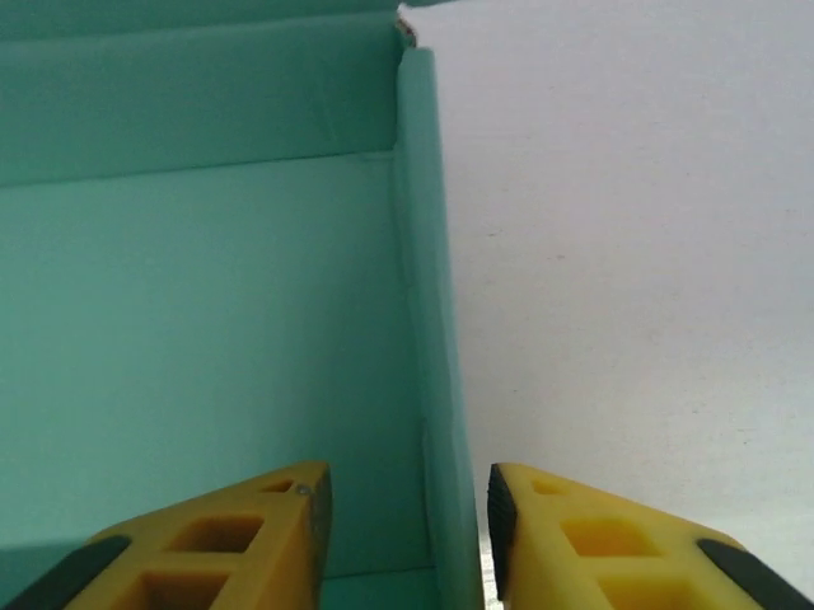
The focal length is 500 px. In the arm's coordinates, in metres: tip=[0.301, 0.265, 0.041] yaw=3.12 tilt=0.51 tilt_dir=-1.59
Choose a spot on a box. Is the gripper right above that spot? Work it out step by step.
Box: at (227, 298)
Spot straight below the gripper: (414, 461)
Offset right in the image ≈ -0.044 m
Offset up in the image ≈ 0.039 m
Image right, in the arm's axes = (cos(yaw), sin(yaw)) = (cos(3.12), sin(3.12)) = (-1.000, 0.022)
Image up, in the arm's axes = (-sin(yaw), cos(yaw)) = (-0.022, -1.000)
Move = offset right × image right + offset up × image up = -0.044 × (-1.000, 0.022) + 0.039 × (-0.022, -1.000) = (0.043, -0.040) m
Goal = tip + move = (0.301, 0.265) + (0.043, -0.040) = (0.344, 0.225) m
Distance to move = √(0.043² + (-0.040)²) = 0.059 m
Lined up (within 0.02 m)? 0.059 ≥ 0.02, so no
